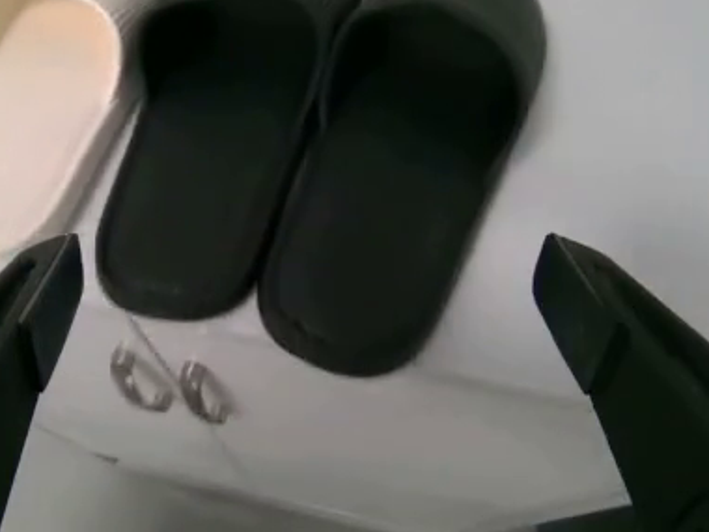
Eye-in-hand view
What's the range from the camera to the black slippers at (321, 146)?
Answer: 304 mm
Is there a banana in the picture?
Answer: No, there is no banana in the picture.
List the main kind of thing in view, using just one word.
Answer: Slippers
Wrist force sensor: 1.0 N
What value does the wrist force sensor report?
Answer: 1.0 N
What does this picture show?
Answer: A pair of black slippers rests on a white surface beside a pale item, with two shiny metal loops below and dark gripper jaws at the sides.
